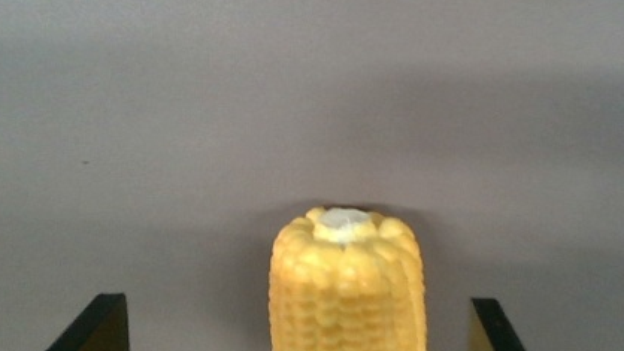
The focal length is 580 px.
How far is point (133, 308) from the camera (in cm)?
22.3
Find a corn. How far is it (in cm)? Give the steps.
Position in the image: (345, 299)
Edge pixels: (272, 332), (426, 332)
Span in the image = 426 − 272 = 154 px
Actual span ≈ 4.9 cm
Depth = focal length × actual span ÷ span in the image = 580 × 4.9 ÷ 154 = 18.5 cm
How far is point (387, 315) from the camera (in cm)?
17.3
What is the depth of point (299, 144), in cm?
20.9
